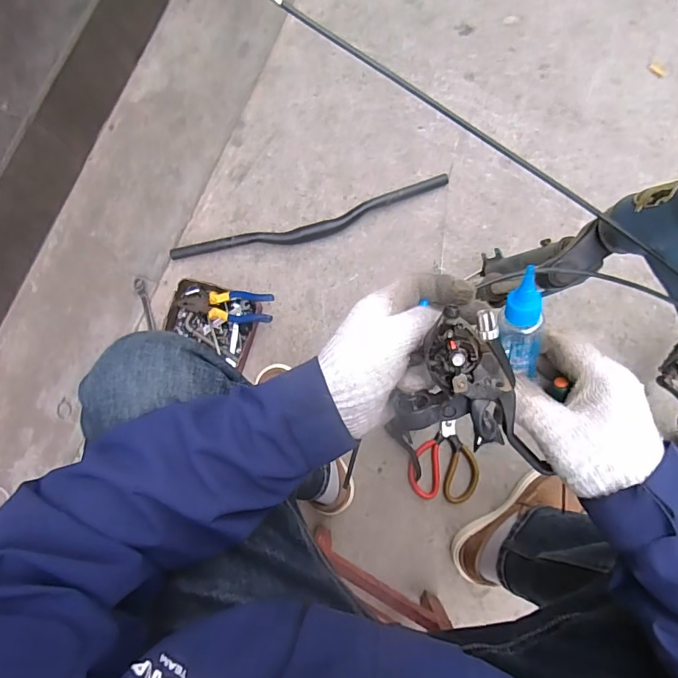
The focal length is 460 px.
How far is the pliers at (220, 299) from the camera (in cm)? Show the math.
Opposite edges: (179, 300), (273, 300)
Actual size parallel to the image plane ≈ 17.6 cm
Size in pixels = 273 - 179 = 94 px
Distance from the camera = focal length × actual size / size in pixels = 460 × 17.6 / 94 = 86.1 cm
